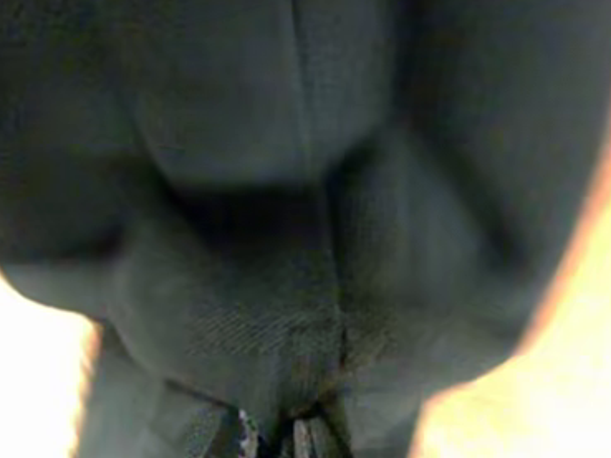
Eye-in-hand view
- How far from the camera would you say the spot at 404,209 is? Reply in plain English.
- Maybe 18.2cm.
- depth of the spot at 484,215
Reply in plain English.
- 18.6cm, roughly.
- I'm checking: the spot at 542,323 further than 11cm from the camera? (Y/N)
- Y
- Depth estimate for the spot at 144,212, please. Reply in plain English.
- Looks like 17.9cm.
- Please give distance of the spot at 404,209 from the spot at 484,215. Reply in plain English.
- Roughly 2.9cm.
